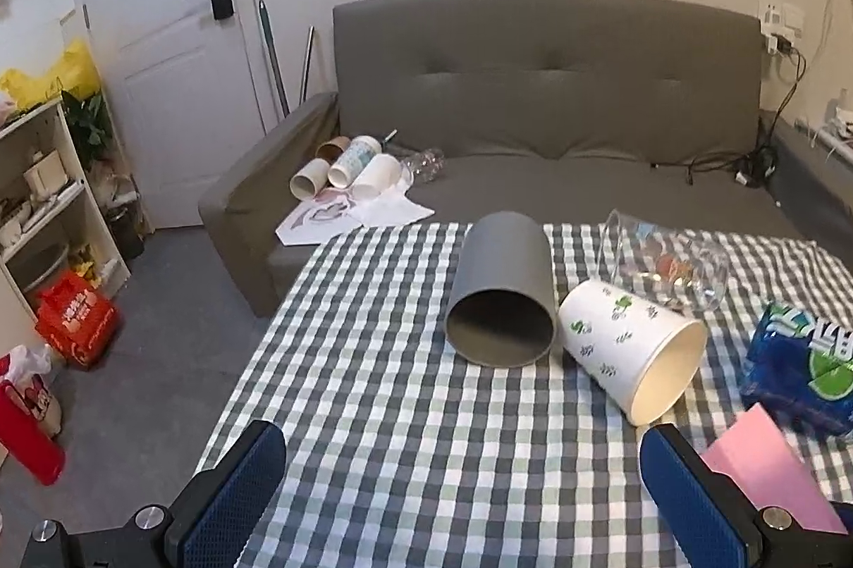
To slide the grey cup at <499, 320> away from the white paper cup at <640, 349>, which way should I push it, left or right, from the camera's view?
Left.
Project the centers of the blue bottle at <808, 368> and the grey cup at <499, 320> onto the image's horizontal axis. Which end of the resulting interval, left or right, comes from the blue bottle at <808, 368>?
Right.
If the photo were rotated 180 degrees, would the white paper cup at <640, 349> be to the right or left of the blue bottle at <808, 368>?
Right.
